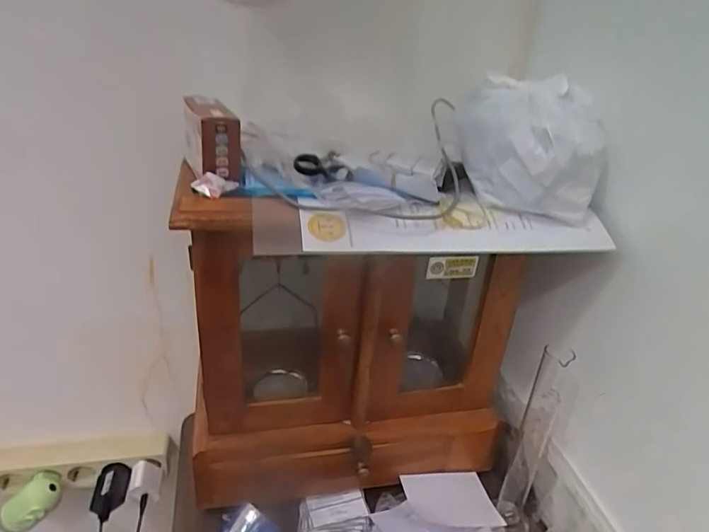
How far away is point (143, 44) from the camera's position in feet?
0.976

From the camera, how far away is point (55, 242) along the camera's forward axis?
1.969 feet

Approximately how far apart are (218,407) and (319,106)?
355 mm

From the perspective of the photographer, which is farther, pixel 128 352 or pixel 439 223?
pixel 128 352

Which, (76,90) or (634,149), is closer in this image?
(76,90)

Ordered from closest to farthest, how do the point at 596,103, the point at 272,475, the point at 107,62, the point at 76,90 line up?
the point at 107,62 → the point at 76,90 → the point at 596,103 → the point at 272,475

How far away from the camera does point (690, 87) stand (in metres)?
0.449

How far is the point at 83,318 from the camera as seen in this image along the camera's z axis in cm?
67.2

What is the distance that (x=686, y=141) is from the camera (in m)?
0.462

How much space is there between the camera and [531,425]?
57.7 cm

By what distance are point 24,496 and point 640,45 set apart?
0.886m

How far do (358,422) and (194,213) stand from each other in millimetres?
318

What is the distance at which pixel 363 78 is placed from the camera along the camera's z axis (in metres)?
0.564

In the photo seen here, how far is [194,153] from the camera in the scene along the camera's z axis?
50.1 centimetres

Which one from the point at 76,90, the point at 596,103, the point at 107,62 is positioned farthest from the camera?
the point at 596,103

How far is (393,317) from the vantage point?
1.706 feet

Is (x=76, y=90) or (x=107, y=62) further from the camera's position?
(x=76, y=90)

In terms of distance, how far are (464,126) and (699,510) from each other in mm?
422

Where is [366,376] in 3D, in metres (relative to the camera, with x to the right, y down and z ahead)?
(0.014, 0.123, 0.561)

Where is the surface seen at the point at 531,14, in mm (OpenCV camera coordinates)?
(204, -290, 579)

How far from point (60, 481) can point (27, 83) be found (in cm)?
56.1

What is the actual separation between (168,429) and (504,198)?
2.054ft

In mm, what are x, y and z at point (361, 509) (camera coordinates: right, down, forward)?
(9, 302, 626)
